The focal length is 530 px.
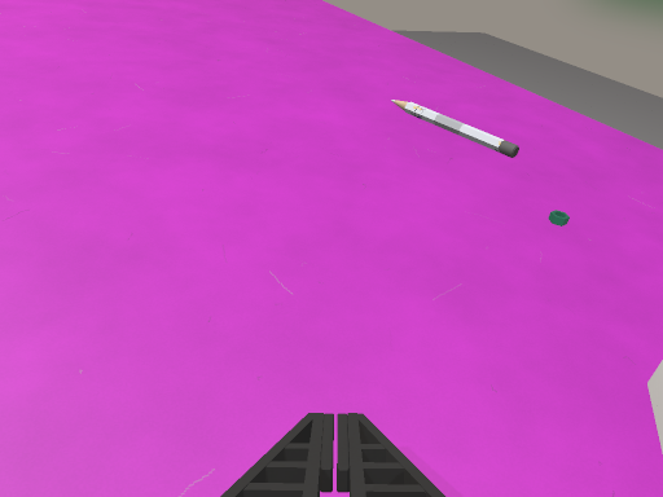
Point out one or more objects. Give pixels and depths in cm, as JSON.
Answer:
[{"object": "nut", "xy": [558, 218], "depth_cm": 31.3}, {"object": "pencil", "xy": [460, 128], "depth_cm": 41.8}]

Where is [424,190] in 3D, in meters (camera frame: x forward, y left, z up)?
(0.331, -0.058, 0.036)

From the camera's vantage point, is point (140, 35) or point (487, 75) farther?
point (487, 75)

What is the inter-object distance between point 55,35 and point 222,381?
47.2 centimetres

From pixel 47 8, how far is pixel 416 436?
64.1cm

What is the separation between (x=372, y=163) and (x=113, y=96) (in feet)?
0.666

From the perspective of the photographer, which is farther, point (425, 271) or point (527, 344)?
point (425, 271)

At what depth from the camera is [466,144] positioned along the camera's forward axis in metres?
0.410

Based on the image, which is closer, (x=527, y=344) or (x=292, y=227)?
(x=527, y=344)

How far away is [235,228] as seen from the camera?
10.47 inches

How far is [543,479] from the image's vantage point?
167 millimetres

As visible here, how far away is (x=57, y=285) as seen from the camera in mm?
213

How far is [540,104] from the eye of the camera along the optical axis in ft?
1.753

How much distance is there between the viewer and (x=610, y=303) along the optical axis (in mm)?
254

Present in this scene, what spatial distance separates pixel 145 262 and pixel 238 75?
29.6 centimetres

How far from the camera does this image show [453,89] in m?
0.536

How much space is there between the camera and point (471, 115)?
47.2cm

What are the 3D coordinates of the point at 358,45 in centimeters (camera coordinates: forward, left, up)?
(64.6, -3.2, 24.7)
